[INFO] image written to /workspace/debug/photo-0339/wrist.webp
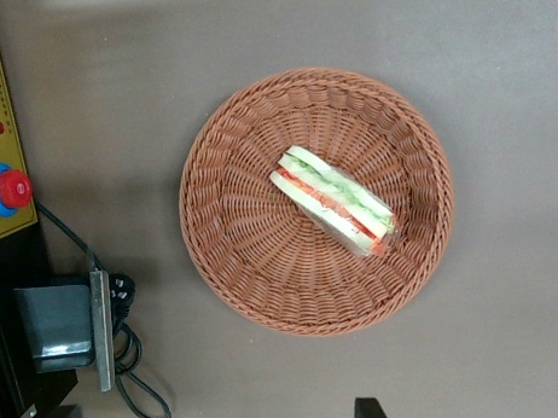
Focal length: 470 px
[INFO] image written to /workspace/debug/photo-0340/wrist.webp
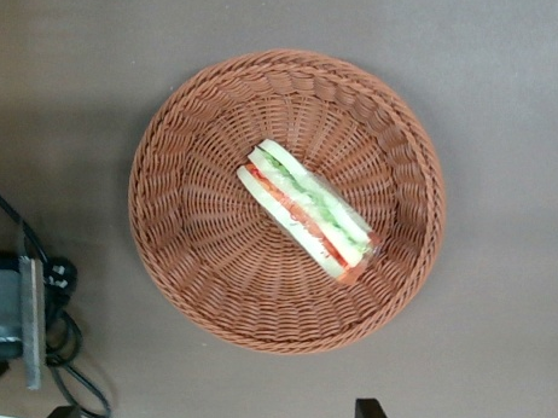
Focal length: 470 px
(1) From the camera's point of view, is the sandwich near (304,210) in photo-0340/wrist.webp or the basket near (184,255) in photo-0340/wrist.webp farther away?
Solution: the basket
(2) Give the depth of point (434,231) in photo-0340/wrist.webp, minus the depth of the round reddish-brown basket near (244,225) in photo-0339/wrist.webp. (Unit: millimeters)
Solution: -130 millimetres
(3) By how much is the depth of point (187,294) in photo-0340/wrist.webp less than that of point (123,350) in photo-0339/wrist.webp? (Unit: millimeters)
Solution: 139 millimetres
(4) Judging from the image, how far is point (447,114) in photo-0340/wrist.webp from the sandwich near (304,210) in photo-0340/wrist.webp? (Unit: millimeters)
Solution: 173 millimetres
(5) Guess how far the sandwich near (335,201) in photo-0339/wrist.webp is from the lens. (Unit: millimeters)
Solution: 458 millimetres
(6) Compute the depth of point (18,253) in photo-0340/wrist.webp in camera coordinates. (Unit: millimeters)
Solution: 520 millimetres
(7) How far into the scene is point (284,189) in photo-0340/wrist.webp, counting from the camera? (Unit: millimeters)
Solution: 409 millimetres
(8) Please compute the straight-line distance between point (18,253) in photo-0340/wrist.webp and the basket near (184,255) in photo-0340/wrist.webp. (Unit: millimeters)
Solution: 194 millimetres
